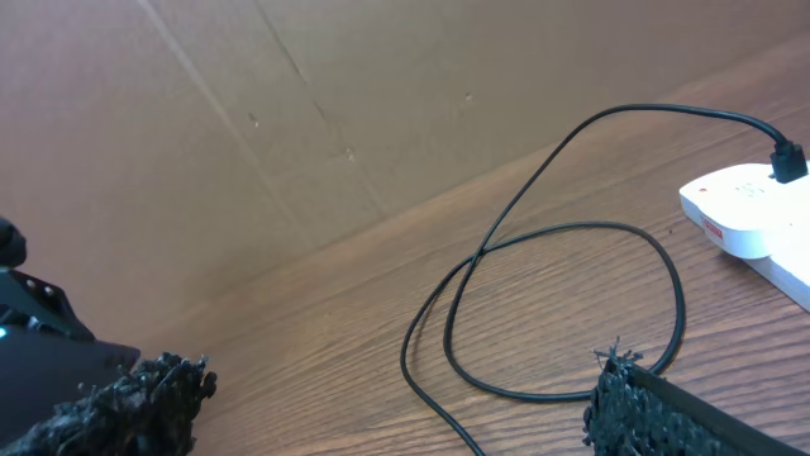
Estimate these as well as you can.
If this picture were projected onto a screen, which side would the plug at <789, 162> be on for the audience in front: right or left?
right

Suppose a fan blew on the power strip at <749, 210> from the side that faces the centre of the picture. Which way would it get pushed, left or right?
right

